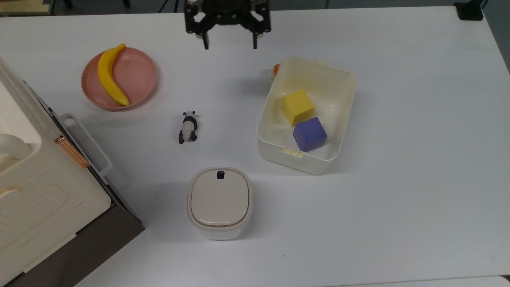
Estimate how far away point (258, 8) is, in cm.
59.9
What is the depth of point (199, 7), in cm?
59.7
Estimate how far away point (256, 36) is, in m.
0.65
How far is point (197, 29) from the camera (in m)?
0.64
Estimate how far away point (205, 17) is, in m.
0.63
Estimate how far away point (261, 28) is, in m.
0.64
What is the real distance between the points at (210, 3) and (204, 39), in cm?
10.4
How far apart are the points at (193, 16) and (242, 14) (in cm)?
8.4
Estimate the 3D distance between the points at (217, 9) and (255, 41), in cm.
11.7
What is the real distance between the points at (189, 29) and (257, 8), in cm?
12.7
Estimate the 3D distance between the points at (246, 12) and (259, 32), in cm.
5.0
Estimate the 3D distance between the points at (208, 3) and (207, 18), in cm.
6.6
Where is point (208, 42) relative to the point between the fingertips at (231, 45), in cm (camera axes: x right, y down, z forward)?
-4.3, -0.3, -0.7
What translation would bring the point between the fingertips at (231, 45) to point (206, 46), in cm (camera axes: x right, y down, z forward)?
-4.6, 0.6, -1.1
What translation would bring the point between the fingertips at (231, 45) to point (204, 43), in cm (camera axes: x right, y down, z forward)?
-4.8, 0.2, -1.8
